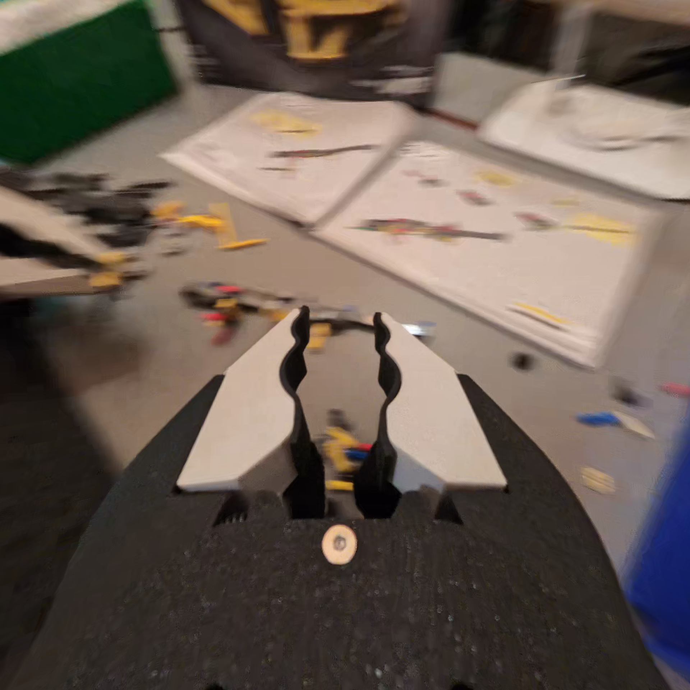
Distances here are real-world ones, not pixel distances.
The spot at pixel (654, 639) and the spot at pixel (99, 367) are 373 millimeters apart.
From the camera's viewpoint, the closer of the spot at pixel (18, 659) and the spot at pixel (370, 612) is the spot at pixel (370, 612).
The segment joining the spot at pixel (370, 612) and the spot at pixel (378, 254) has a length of 265 millimeters.
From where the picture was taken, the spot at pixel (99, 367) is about 240 millimeters away.
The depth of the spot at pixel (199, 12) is 395 millimeters.
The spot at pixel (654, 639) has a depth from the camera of 126 millimeters.
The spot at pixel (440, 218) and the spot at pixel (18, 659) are 408 millimeters apart.
